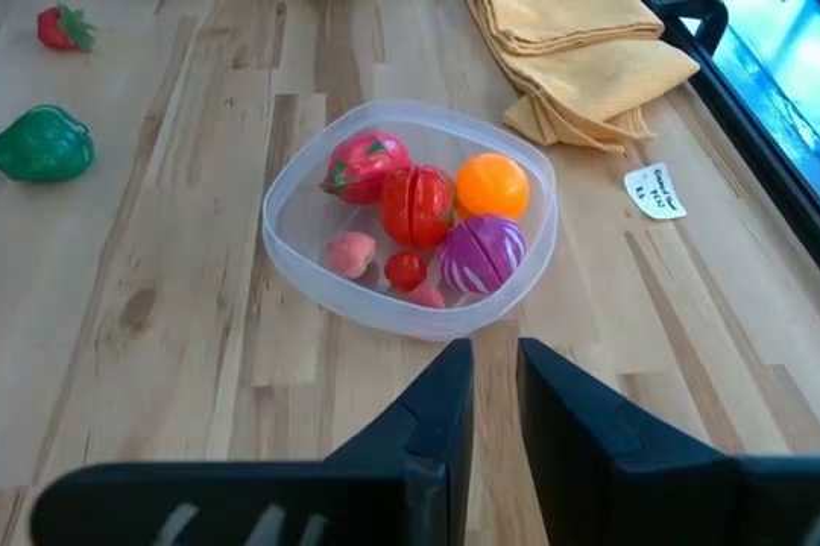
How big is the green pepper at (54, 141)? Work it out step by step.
Real size ≈ 5.9 cm
Edge pixels: (11, 177), (79, 121)
Apparent size = √((79 − 11)² + (177 − 121)²) = 88 px
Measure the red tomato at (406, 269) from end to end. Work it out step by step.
Real size ≈ 2.6 cm
Edge pixels: (389, 281), (422, 259)
Apparent size = √((422 − 389)² + (281 − 259)²) = 40 px
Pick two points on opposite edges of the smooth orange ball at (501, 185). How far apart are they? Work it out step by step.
Real size ≈ 5.0 cm
Edge pixels: (455, 182), (528, 188)
Apparent size = √((528 − 455)² + (188 − 182)²) = 73 px
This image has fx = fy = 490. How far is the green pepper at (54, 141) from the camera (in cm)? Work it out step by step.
Distance from the camera = focal length × real size / apparent size = 490 × 5.9 / 88 = 32.9 cm
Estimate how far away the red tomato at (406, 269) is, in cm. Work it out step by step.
Distance from the camera = focal length × real size / apparent size = 490 × 2.6 / 40 = 31.9 cm
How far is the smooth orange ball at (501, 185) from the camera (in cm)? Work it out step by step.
Distance from the camera = focal length × real size / apparent size = 490 × 5.0 / 73 = 33.6 cm
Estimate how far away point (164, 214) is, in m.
0.351
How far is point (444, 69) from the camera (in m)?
0.491
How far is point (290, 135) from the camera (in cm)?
41.2
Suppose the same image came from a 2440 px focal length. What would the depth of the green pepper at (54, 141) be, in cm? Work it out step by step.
Distance from the camera = focal length × real size / apparent size = 2440 × 5.9 / 88 = 163.6 cm
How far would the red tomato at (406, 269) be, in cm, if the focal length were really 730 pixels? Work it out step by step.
Distance from the camera = focal length × real size / apparent size = 730 × 2.6 / 40 = 47.5 cm
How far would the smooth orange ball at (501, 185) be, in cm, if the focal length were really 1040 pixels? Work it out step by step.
Distance from the camera = focal length × real size / apparent size = 1040 × 5.0 / 73 = 71.2 cm
